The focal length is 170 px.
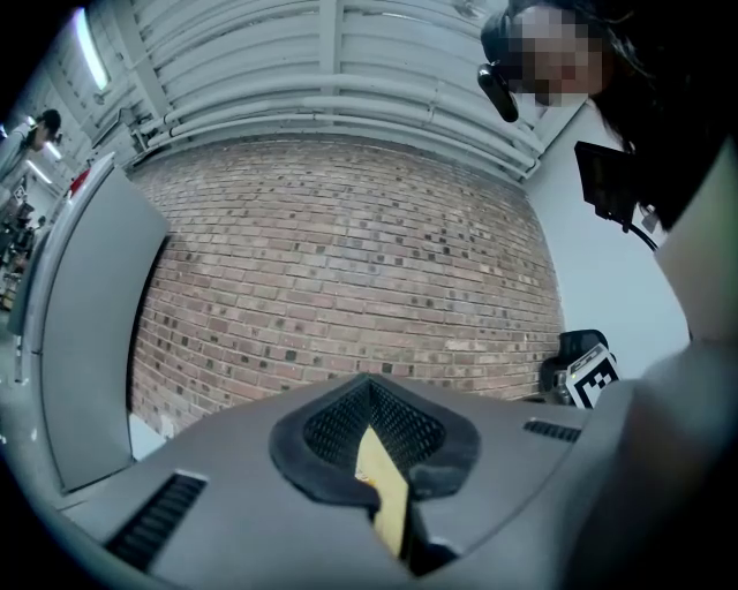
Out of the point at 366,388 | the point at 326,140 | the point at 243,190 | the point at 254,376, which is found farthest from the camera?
the point at 326,140

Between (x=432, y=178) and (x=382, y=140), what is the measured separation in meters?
0.55

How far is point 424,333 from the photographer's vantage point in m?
0.71

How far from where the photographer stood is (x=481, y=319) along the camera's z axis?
760 millimetres

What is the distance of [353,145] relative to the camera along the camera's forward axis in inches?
41.47

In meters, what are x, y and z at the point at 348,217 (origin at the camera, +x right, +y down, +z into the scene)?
(-0.092, -0.382, 0.839)

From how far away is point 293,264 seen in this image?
28.83 inches

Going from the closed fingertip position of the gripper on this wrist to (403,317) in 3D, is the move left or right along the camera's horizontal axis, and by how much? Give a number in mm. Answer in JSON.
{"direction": "right", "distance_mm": 143}

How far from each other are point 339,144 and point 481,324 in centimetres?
148.6

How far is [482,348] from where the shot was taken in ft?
2.36

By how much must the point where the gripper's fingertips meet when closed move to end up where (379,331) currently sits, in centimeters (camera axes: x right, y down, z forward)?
(4.4, 10.5, 58.2)

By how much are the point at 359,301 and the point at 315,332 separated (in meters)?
0.22

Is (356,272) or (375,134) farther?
(375,134)

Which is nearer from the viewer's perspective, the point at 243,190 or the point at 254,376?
the point at 254,376

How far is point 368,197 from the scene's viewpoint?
35.25 inches

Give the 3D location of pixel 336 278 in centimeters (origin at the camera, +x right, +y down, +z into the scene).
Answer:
(-13.3, -6.0, 73.6)

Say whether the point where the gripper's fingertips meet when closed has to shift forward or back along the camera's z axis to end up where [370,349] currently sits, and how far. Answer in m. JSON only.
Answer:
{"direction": "forward", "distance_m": 0.557}

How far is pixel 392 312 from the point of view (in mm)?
720

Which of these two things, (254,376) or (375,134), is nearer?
(254,376)

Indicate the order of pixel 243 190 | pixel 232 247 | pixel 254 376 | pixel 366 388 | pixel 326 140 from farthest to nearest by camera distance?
pixel 326 140, pixel 243 190, pixel 232 247, pixel 254 376, pixel 366 388

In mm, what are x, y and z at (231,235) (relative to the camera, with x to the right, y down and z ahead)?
(-698, -292, 739)

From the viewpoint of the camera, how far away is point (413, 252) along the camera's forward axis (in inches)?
32.25

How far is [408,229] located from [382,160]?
61.2cm

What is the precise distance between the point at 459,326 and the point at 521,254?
0.78 meters

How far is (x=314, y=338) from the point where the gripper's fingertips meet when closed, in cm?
59.9

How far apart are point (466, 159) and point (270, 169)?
1582mm

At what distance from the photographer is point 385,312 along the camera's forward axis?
2.352ft
